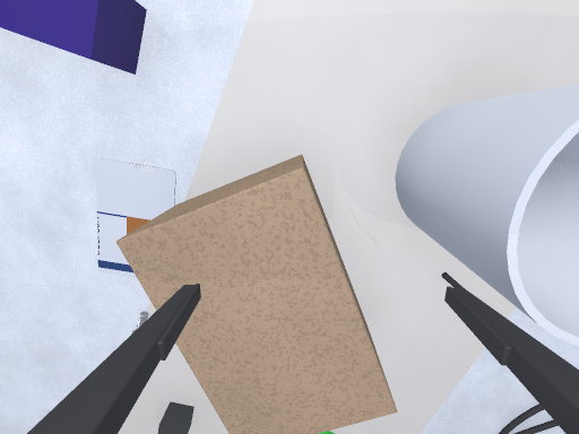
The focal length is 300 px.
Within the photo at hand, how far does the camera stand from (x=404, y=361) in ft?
0.778

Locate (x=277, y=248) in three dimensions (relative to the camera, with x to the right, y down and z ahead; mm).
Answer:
(-5, 14, 134)

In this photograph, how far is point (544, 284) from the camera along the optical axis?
13.8cm

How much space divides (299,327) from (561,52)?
0.217 metres

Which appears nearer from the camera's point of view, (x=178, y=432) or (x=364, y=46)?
(x=364, y=46)

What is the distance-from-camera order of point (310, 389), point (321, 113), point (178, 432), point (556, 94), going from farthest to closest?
point (178, 432)
point (321, 113)
point (310, 389)
point (556, 94)

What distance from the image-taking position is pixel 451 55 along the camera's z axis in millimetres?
176

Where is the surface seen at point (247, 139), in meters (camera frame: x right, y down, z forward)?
(-0.028, -0.050, 0.193)

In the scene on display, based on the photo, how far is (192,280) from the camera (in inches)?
5.53

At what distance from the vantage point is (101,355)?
246mm

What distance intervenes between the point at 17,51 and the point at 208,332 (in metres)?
0.207

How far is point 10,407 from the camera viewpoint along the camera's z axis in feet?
0.869

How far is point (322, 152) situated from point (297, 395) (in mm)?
143

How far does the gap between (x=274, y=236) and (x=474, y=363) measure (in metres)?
0.215

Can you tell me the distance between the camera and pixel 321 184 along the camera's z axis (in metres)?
0.200

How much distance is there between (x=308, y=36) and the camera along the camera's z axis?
0.575 ft

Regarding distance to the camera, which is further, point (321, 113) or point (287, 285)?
point (321, 113)
